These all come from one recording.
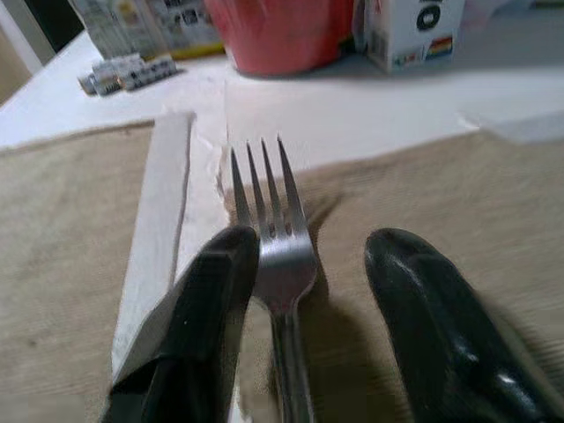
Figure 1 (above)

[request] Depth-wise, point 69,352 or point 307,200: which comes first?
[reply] Point 69,352
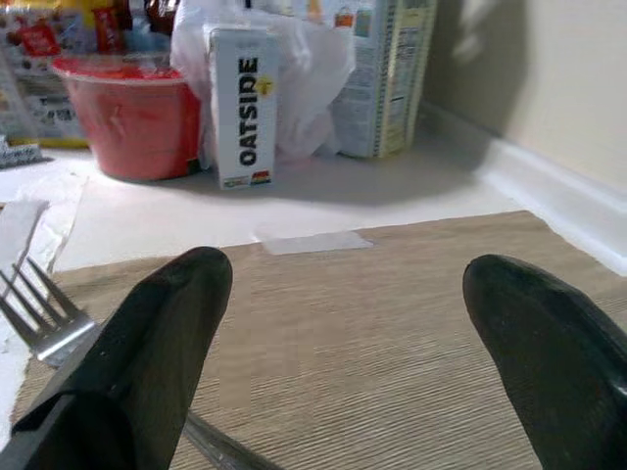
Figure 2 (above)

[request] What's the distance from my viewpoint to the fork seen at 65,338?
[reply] Roughly 180 mm
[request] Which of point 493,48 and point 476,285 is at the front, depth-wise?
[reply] Point 476,285
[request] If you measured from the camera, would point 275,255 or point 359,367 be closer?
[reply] Point 359,367
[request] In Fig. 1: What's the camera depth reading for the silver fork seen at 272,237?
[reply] Roughly 129 mm
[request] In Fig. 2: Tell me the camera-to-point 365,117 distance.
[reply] Roughly 348 mm
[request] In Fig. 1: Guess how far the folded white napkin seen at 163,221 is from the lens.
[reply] Roughly 149 mm
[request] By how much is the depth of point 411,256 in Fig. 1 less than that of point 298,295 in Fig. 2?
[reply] 132 mm
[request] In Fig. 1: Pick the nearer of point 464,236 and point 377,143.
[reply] Point 464,236
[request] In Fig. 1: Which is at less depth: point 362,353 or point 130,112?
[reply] Point 362,353
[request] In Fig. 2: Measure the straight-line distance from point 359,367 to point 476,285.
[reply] Roughly 100 mm
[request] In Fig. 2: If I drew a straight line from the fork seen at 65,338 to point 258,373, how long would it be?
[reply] Roughly 91 mm
